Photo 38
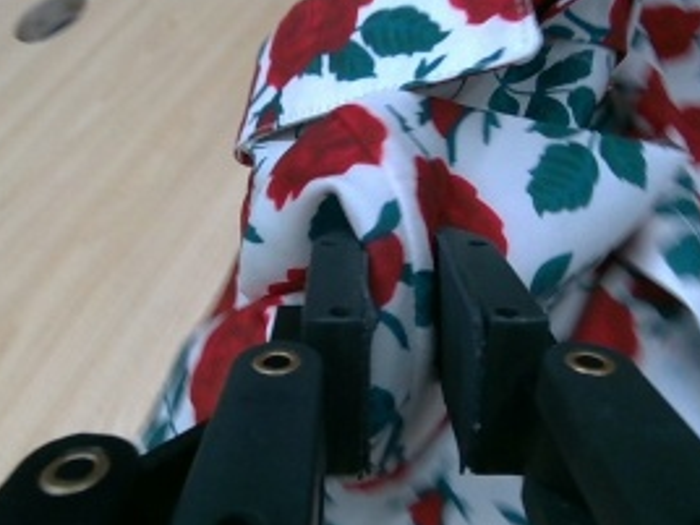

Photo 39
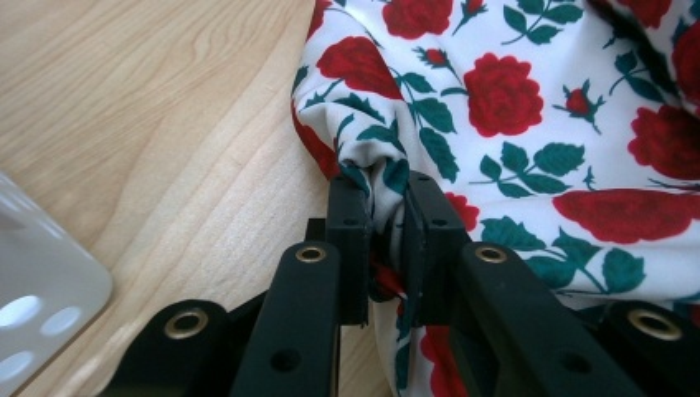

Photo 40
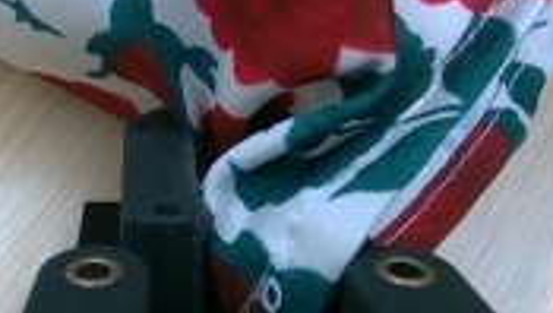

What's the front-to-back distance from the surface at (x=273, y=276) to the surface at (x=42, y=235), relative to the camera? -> 1.1 inches
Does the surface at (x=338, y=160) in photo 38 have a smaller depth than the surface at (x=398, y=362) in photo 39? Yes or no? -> no
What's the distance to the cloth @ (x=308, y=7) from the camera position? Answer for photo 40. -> 3.4 inches
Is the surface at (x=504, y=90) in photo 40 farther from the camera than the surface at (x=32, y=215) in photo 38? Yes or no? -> no
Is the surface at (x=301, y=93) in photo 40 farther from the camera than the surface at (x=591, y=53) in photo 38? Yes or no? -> no
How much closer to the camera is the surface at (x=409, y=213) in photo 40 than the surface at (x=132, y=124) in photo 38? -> 7.4 inches
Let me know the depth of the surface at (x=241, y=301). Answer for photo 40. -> 3.2 inches
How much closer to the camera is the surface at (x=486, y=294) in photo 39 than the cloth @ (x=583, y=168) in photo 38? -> 2.1 inches
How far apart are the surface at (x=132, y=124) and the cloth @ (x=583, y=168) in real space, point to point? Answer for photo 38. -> 9.1 inches
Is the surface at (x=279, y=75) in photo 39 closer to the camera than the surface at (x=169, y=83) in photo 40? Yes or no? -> no
